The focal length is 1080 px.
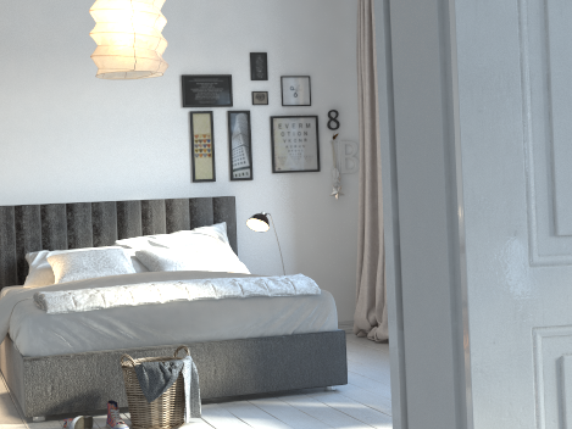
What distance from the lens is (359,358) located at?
6749mm

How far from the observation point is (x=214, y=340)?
5.46m

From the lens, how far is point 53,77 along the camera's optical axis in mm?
7332

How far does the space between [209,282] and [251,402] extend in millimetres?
652

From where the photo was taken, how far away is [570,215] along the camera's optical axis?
204 cm

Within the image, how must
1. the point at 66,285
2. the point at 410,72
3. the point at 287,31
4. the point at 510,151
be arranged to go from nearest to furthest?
1. the point at 510,151
2. the point at 410,72
3. the point at 66,285
4. the point at 287,31

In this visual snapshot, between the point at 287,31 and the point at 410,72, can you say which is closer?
the point at 410,72

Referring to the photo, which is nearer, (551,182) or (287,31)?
(551,182)

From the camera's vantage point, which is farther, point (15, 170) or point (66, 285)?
point (15, 170)

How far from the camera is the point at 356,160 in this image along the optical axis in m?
8.03

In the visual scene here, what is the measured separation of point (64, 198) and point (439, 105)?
18.3 ft

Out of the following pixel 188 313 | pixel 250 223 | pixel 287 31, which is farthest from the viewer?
pixel 287 31

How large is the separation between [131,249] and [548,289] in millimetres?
5239

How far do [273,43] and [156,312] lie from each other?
10.1 feet

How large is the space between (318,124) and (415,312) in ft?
19.0

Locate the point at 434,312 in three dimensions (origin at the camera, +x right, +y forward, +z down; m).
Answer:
(0.29, 2.15, 0.19)

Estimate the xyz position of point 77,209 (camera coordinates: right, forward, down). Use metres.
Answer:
(-1.39, 7.23, -0.04)

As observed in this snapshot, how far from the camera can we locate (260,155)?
781 cm

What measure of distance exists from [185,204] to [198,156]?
15.4 inches

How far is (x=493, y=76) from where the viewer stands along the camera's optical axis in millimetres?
2011

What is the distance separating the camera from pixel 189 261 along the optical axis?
6.82 meters

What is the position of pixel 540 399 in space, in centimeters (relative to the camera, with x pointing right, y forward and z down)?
(48, 204, 35)

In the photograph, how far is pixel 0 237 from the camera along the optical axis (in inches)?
278
